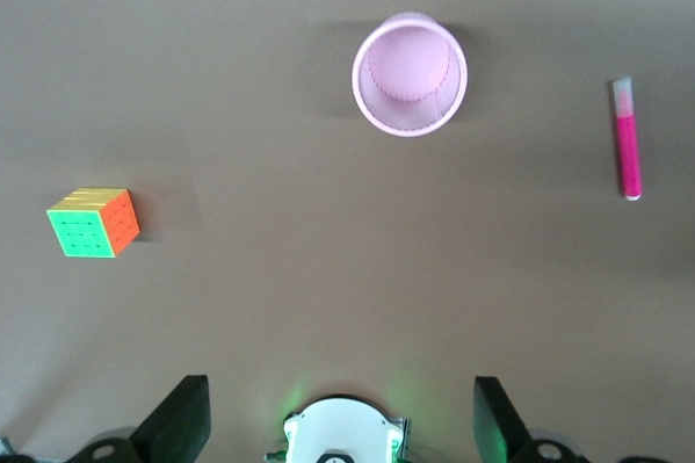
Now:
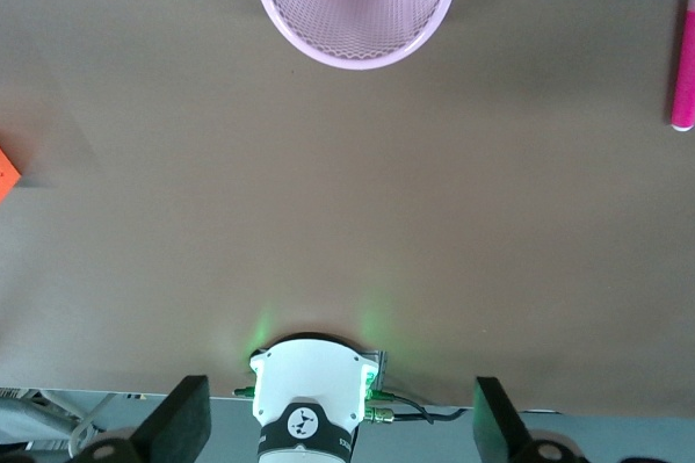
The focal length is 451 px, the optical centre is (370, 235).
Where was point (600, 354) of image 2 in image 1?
[611, 426]
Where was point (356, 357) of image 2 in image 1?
[383, 421]
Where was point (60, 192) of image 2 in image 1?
[164, 246]
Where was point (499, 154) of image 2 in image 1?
[501, 219]
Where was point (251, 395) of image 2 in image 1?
[283, 458]
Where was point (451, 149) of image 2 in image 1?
[465, 214]
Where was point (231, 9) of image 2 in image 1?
[319, 113]
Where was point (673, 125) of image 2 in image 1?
[626, 196]
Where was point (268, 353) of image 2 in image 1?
[302, 414]
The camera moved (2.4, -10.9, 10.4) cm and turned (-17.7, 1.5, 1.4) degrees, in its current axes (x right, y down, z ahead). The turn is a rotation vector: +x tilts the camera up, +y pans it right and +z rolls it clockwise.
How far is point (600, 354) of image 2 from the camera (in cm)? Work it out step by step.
Match in image 1: (611, 426)
Lens distortion: small
Without the rotation = (611, 426) rotated by (17.7, -1.5, -1.4) degrees = (582, 270)
Disparity in y = 270 − 354 = -84 px
Pixels from centre = 270 − 235 = 35 px
Depth = (focal length × move down − pixels from centre × move ahead) ÷ disparity = (451 × (-10.9) − 35 × 10.4) ÷ (-84) = (-4915.9 − 364) ÷ (-84) = -5279.9 ÷ (-84) = 62.9 cm
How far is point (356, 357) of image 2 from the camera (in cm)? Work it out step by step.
Match in image 1: (383, 421)
Lens distortion: small
Without the rotation = (383, 421) rotated by (17.7, -1.5, -1.4) degrees = (373, 272)
Disparity in y = 272 − 357 = -85 px
Pixels from centre = 272 − 235 = 37 px
Depth = (focal length × move down − pixels from centre × move ahead) ÷ disparity = (451 × (-10.9) − 37 × 10.4) ÷ (-85) = (-4915.9 − 384.8) ÷ (-85) = -5300.7 ÷ (-85) = 62.4 cm
